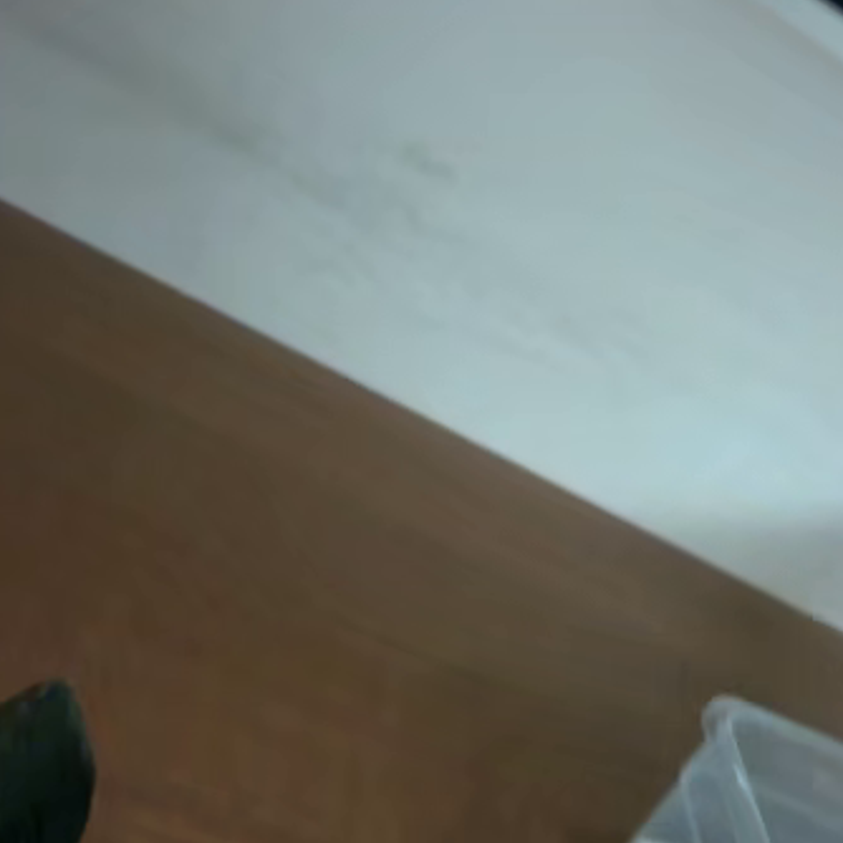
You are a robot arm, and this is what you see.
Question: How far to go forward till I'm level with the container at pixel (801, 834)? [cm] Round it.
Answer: 17

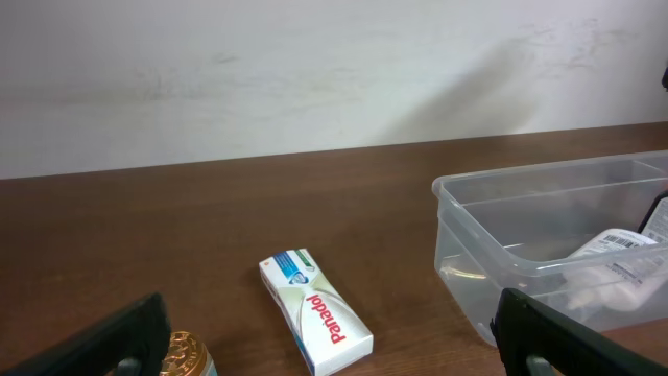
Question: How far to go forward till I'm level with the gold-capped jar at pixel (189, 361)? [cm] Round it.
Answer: 7

